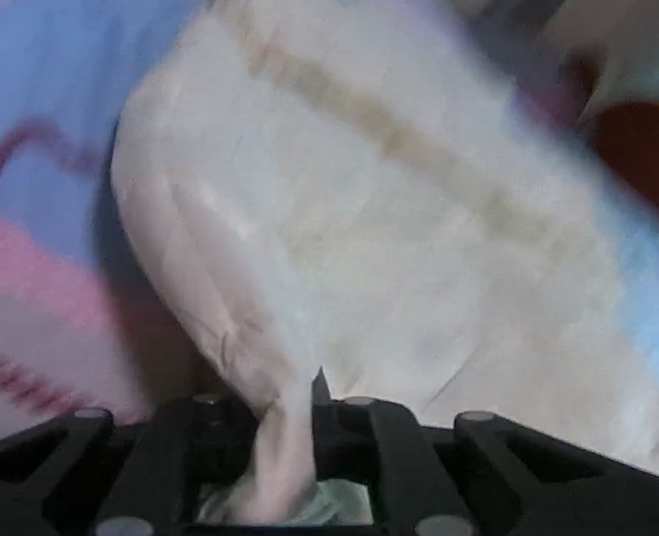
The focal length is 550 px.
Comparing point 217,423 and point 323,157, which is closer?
point 217,423

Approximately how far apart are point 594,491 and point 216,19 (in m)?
0.320

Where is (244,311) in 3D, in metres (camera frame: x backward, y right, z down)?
(-0.132, -0.021, 0.011)

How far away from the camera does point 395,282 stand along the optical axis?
255mm

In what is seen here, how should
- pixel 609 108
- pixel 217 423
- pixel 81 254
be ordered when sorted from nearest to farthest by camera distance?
pixel 217 423, pixel 81 254, pixel 609 108

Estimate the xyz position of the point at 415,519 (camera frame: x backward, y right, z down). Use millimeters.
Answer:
(-70, 13, 35)

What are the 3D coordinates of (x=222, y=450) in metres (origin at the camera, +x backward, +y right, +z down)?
(-0.092, -0.019, 0.033)

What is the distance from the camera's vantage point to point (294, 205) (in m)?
0.235

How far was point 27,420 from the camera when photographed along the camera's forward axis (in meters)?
0.131

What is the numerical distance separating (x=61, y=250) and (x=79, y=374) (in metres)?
0.047

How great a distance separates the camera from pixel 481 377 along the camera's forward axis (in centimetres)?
24.5

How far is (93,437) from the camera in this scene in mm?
83

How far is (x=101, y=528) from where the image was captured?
61mm

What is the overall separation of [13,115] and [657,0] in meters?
2.488

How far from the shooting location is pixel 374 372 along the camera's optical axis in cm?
20.9

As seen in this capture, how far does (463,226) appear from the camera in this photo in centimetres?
32.9

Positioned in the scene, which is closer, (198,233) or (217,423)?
(217,423)

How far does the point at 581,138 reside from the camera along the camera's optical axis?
5.576 feet

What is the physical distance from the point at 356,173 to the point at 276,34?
0.362ft

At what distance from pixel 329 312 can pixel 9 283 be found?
120mm

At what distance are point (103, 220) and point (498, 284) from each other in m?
0.221

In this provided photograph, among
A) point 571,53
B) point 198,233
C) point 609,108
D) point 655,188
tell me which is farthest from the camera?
point 571,53

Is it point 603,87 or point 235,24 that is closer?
point 235,24
